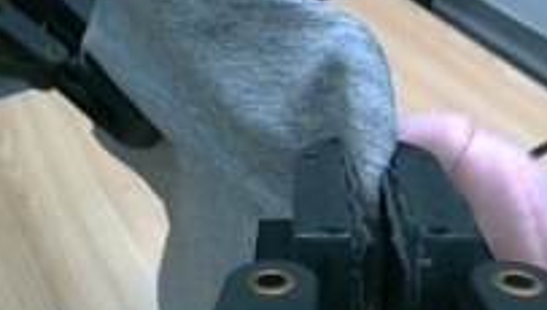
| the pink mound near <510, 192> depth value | 0.206 m |
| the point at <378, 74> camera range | 0.105 m |
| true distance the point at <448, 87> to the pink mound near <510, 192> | 0.381 m |
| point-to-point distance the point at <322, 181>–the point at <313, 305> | 0.029 m |
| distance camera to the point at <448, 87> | 0.568 m |
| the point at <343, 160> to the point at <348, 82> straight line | 0.015 m |
